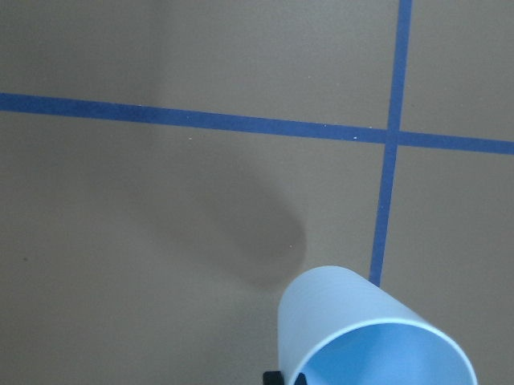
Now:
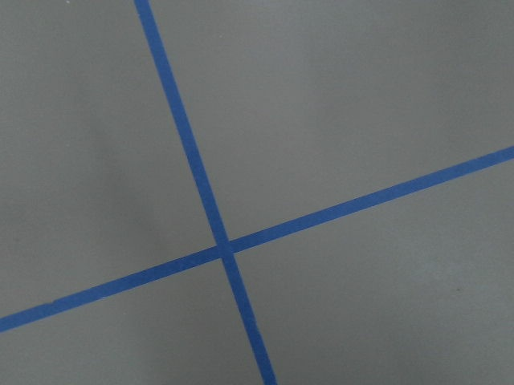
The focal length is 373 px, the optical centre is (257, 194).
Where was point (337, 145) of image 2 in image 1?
out of view
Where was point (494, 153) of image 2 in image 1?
[148, 108]
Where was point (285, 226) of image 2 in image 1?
out of view
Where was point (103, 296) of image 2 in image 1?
out of view
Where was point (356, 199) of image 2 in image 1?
out of view
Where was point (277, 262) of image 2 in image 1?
out of view
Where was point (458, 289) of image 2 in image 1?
[35, 259]
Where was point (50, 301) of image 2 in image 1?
out of view
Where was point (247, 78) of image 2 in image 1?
out of view
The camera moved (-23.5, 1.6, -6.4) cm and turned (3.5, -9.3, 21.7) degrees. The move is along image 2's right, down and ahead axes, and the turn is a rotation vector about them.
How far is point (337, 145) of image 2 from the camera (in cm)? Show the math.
Same point in image 1: out of view, so can't triangulate
Depth: about 29.3 cm
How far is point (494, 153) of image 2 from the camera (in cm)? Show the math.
Same point in image 1: (148, 108)
Lens distortion: small
With the camera's turn undone = (148, 108) rotated by (-3.5, 9.3, -21.7) degrees = (192, 167)
Disparity in x = 192 - 494 = -302 px
Pixels from centre = 192 - 257 = -65 px
Depth = (focal length * move right - pixels from centre * move ahead) / disparity = (373 * (-23.5) - (-65) * (-6.4)) / (-302) = (-8765.5 - 416) / (-302) = -9181.5 / (-302) = 30.4 cm
